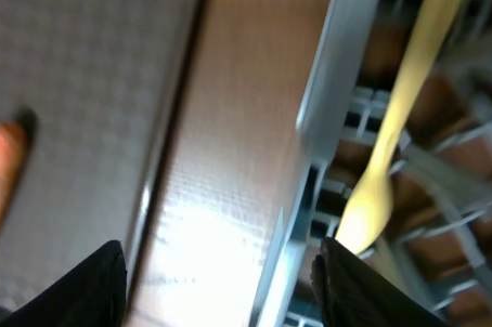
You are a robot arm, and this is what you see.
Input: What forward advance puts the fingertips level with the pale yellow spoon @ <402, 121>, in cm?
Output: 9.3
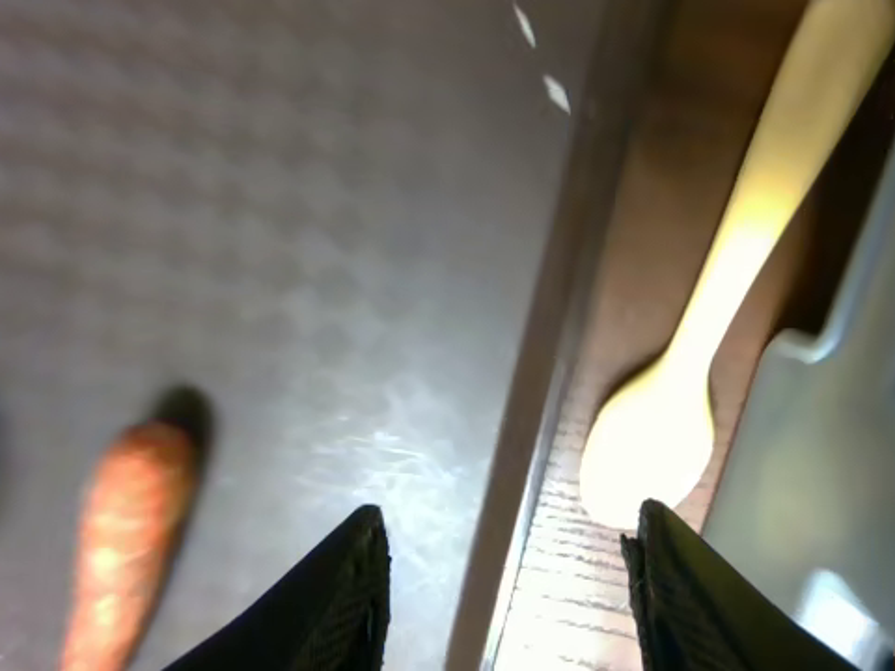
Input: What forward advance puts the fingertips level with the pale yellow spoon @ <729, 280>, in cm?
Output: 8.8
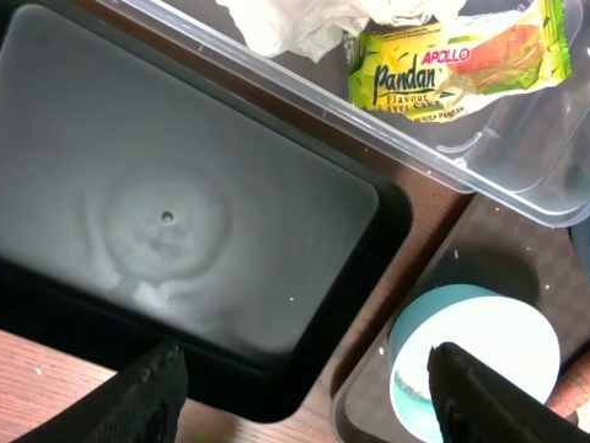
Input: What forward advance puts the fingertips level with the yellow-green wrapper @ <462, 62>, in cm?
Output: 19.4
